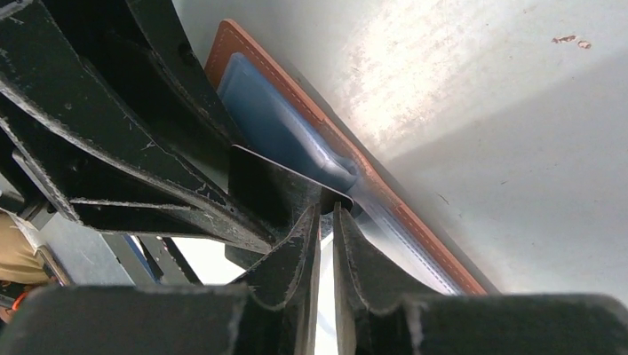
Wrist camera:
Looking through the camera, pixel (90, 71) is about 4 inches away.
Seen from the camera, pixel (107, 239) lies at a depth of 15 inches.
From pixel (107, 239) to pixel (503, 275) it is 15 inches.
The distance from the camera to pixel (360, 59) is 5 inches.
